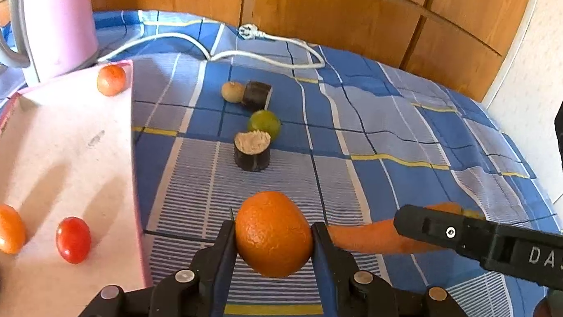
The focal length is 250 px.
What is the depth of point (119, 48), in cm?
32.5
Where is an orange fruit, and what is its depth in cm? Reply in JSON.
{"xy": [273, 232], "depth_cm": 10.0}
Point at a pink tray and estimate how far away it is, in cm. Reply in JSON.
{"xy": [58, 154], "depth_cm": 18.2}
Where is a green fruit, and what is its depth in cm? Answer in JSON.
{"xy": [262, 120], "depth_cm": 23.5}
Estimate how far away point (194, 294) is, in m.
0.072
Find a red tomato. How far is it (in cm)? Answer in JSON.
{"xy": [74, 237], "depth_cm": 11.8}
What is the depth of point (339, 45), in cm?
49.1
